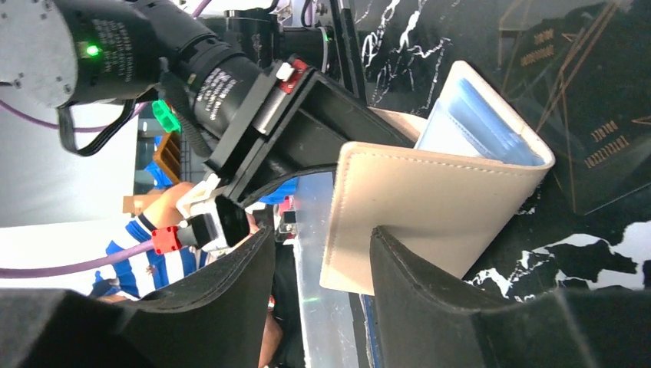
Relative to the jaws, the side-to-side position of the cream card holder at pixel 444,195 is 0.049 m to the right.
